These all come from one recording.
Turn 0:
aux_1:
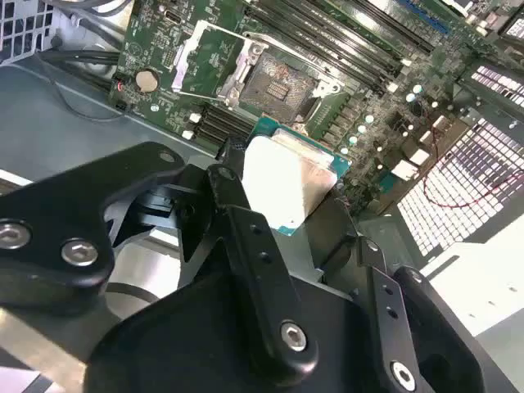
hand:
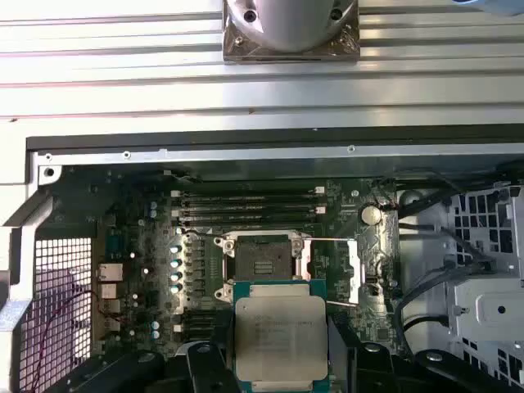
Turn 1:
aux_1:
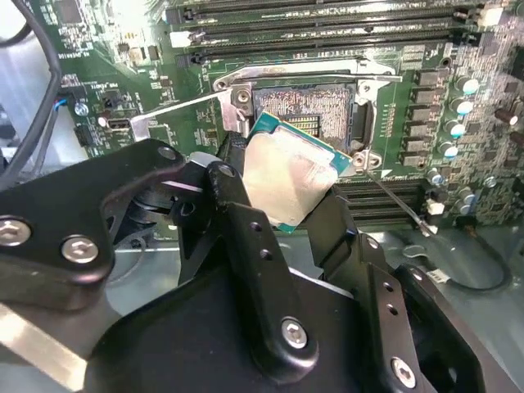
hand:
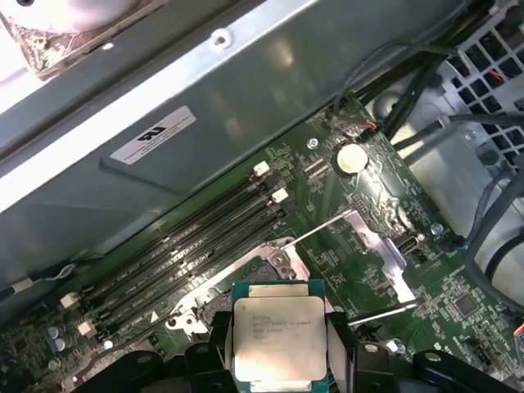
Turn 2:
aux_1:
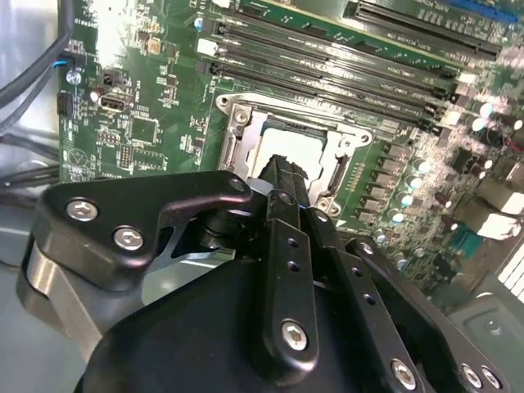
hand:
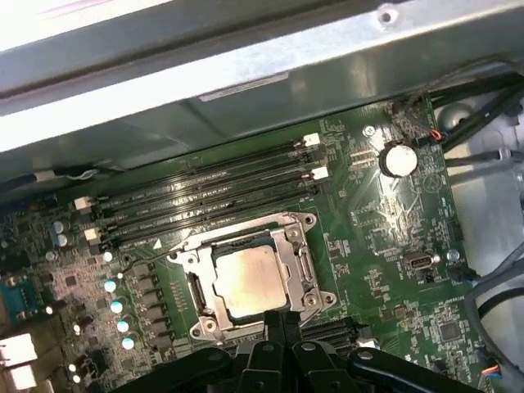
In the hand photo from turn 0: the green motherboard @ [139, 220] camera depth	34.5 centimetres
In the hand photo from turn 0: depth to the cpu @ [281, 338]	15.0 centimetres
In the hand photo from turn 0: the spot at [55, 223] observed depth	24.4 centimetres
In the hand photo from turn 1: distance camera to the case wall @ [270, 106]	16.1 centimetres
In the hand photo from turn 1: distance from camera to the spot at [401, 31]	18.0 centimetres
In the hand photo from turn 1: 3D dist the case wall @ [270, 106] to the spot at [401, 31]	9.1 centimetres
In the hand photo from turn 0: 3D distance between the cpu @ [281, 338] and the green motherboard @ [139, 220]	24.3 centimetres
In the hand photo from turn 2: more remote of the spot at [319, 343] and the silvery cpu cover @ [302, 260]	the silvery cpu cover @ [302, 260]
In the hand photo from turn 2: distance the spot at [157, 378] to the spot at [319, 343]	5.5 centimetres
